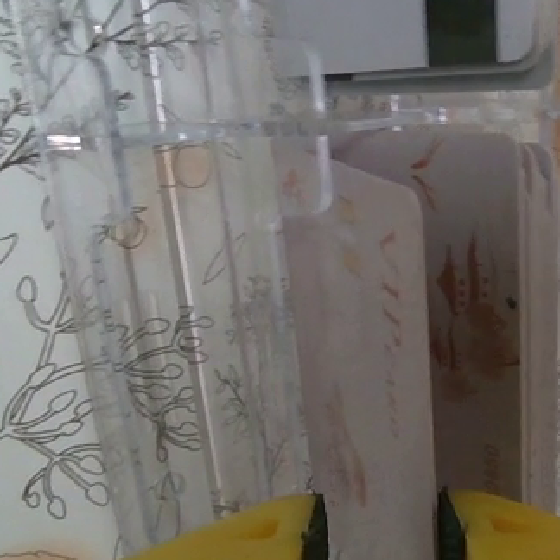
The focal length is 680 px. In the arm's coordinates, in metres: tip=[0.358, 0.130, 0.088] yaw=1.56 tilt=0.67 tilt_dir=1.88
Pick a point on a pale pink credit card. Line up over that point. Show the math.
Pale pink credit card: at (372, 372)
Where the gripper would land: (178, 365)
Offset right in the picture ≈ 0.009 m
Offset up in the picture ≈ 0.016 m
Picture right, in the arm's axes = (cos(yaw), sin(yaw)) = (cos(1.56), sin(1.56)) = (0.011, 1.000)
Picture up, in the arm's axes = (-sin(yaw), cos(yaw)) = (-1.000, 0.011)
Move = offset right × picture right + offset up × picture up = 0.009 × (0.011, 1.000) + 0.016 × (-1.000, 0.011) = (-0.016, 0.009) m
Goal = tip + move = (0.358, 0.130) + (-0.016, 0.009) = (0.342, 0.139) m
Length of the move = √((-0.016)² + 0.009²) = 0.018 m
Already lined up (within 0.02 m)? 0.018 < 0.02, so yes
